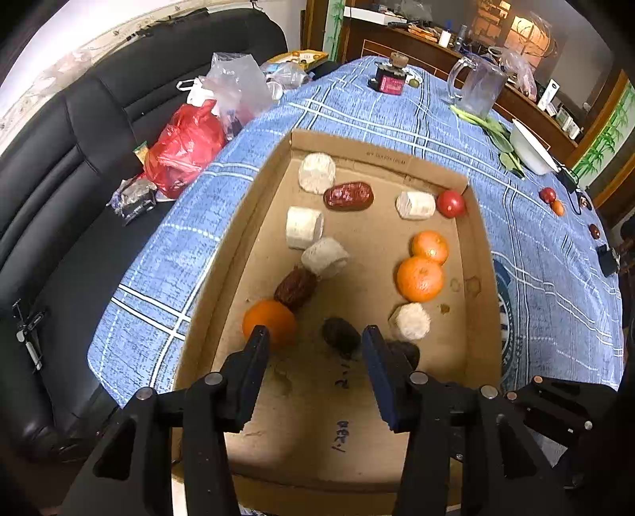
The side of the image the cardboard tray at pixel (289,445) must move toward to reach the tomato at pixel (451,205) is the right.
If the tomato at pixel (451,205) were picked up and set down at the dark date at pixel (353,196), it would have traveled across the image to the left.
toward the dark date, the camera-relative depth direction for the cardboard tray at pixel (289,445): farther
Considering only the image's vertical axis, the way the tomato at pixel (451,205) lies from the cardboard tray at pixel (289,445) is up.
